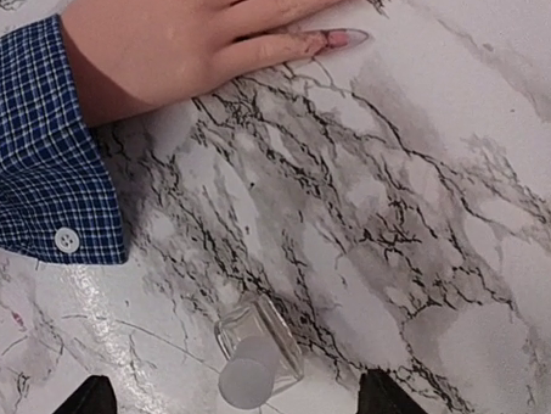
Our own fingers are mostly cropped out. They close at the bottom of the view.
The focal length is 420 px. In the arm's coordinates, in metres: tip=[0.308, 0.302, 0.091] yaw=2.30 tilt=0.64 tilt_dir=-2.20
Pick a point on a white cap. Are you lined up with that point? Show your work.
White cap: at (246, 384)
Spot straight below the gripper: (243, 382)
Error right in the picture ≈ 0.001 m
Error up in the picture ≈ -0.001 m
Picture right, in the arm's axes = (cos(yaw), sin(yaw)) = (cos(2.30), sin(2.30)) = (-0.666, 0.746)
Picture up, in the arm's axes = (-sin(yaw), cos(yaw)) = (-0.746, -0.666)
Move = error right × picture right + error up × picture up = 0.001 × (-0.666, 0.746) + (-0.001) × (-0.746, -0.666) = (0.000, 0.001) m
New position = tip + move = (0.308, 0.302) + (0.000, 0.001) = (0.308, 0.303) m
Length of the move = √(0.000² + 0.001²) = 0.001 m
Lined up (within 0.02 m)? 0.001 < 0.02, so yes
